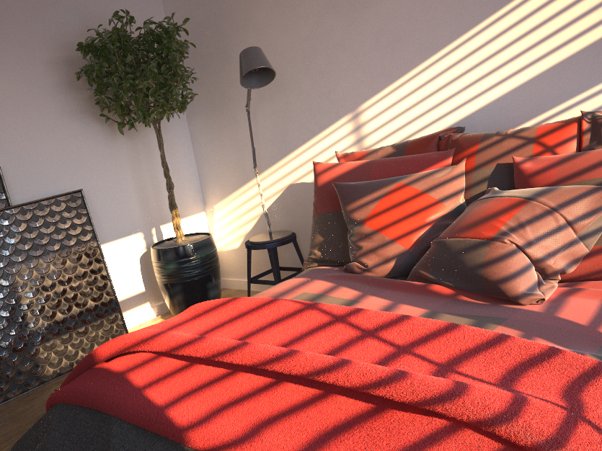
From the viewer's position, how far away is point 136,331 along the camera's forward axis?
2.22 m

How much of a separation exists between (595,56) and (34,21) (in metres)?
3.09

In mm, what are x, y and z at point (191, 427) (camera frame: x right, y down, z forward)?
(-295, 545, 1690)

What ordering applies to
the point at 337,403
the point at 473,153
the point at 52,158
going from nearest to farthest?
the point at 337,403 < the point at 473,153 < the point at 52,158

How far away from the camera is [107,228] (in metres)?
4.21

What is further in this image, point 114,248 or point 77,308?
point 114,248

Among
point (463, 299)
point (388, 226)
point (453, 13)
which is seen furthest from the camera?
point (453, 13)

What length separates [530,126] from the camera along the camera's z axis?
3141 millimetres

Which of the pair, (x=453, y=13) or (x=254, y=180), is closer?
(x=453, y=13)

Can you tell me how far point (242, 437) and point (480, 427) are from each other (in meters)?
0.59

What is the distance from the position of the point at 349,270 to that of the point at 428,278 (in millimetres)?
430

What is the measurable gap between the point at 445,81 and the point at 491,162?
2.15 ft

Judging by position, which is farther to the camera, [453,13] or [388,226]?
[453,13]

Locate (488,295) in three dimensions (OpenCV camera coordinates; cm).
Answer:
(65, 24, 223)

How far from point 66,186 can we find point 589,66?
300 centimetres

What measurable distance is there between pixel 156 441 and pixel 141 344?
406 mm

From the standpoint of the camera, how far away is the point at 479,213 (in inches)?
95.3

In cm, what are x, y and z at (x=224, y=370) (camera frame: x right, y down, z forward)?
(-23, 44, 192)

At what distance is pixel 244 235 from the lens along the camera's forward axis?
4645 millimetres

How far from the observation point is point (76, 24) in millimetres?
4059

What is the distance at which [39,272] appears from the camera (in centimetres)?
363

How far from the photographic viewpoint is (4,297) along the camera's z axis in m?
3.46

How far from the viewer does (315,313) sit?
2.06 metres
